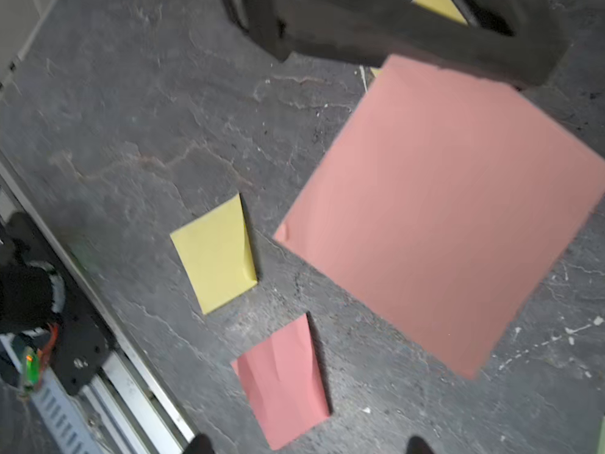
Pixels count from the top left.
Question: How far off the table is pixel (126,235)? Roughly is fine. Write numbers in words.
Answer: zero centimetres

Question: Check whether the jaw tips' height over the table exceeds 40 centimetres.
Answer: no

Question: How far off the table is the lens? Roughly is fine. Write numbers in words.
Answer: thirty-two centimetres

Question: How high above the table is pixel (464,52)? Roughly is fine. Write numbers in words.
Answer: twenty-one centimetres

